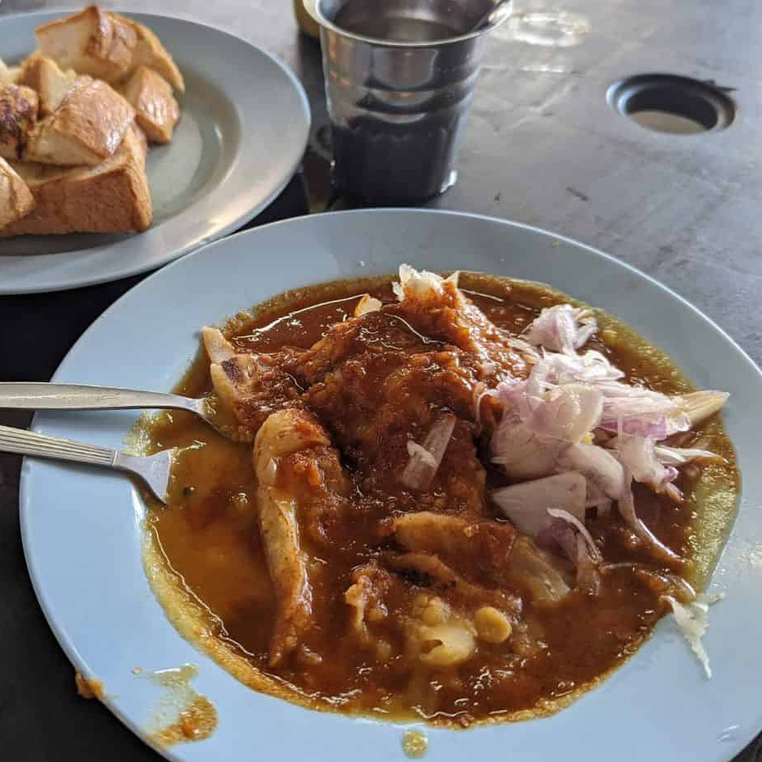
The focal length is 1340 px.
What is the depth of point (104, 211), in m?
0.47
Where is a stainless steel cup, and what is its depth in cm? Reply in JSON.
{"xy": [399, 69], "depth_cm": 44.8}
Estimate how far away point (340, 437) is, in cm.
39.5
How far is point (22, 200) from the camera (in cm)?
46.1
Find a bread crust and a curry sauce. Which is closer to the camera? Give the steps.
Bread crust: at (90, 195), depth ~ 46.2 cm
Curry sauce: at (390, 667), depth ~ 34.8 cm
Compare the depths: 34.8 < 46.2
Closer to the camera: curry sauce
